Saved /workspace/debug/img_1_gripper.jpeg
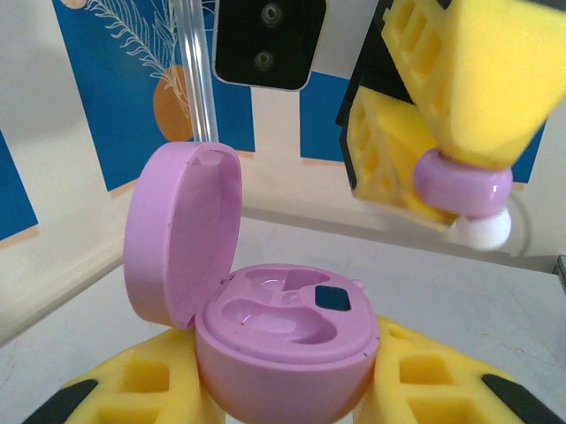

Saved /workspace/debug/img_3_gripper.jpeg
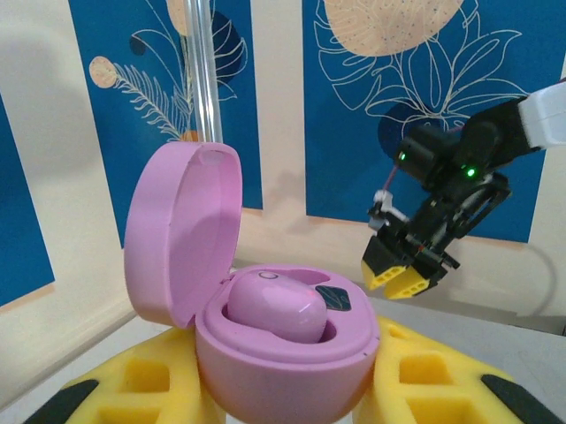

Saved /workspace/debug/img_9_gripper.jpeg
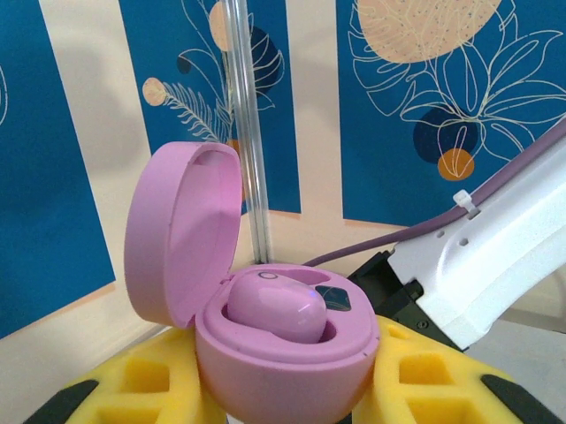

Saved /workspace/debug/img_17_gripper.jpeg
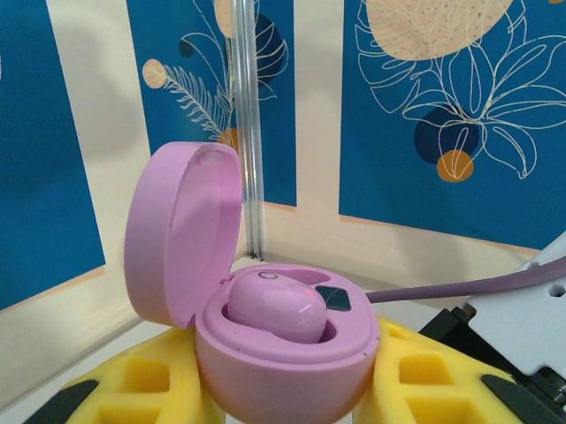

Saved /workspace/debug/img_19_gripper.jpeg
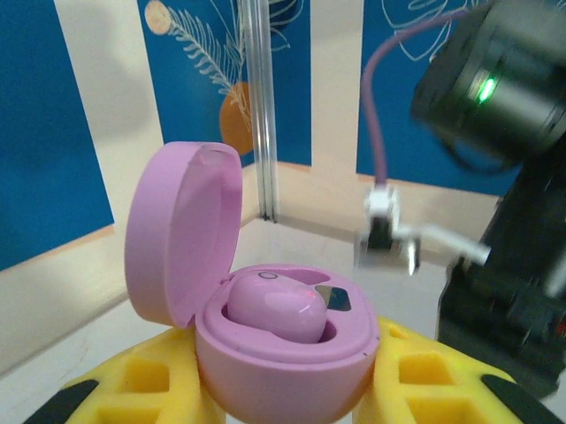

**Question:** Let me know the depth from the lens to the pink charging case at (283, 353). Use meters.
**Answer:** 0.059m.

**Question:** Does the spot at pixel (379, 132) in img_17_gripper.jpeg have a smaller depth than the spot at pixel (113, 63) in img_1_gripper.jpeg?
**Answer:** No.

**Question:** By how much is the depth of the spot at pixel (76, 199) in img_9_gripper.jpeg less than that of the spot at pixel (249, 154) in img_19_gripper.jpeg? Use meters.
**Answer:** 0.301m.

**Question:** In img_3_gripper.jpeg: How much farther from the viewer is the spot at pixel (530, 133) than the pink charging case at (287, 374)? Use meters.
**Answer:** 0.275m.

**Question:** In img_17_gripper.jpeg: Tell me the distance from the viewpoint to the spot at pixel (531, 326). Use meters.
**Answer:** 0.145m.

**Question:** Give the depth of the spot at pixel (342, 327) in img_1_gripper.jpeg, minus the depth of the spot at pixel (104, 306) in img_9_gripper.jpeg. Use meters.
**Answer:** -0.527m.

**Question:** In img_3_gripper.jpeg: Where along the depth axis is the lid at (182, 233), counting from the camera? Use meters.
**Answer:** 0.082m.

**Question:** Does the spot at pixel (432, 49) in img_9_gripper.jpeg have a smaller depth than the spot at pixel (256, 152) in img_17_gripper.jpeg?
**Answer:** Yes.

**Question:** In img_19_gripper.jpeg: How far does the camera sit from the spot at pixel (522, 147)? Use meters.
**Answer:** 0.168m.

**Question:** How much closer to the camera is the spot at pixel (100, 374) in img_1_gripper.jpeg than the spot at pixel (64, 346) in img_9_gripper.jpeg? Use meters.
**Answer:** 0.481m.

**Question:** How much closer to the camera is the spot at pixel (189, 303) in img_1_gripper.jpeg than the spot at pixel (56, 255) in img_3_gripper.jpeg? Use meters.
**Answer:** 0.462m.

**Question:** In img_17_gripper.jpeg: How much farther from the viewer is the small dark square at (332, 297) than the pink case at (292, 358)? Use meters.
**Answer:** 0.026m.

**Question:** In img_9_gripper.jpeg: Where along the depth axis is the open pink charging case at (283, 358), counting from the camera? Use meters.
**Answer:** 0.058m.

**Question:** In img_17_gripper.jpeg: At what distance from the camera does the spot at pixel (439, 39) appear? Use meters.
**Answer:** 0.593m.

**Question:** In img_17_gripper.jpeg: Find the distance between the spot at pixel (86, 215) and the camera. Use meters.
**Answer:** 0.557m.

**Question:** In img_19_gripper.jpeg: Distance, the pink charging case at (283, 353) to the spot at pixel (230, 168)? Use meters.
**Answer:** 0.055m.

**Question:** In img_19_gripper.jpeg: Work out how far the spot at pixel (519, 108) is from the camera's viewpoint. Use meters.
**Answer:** 0.159m.

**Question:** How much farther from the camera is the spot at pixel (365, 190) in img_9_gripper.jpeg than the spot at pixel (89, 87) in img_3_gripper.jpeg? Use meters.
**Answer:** 0.192m.

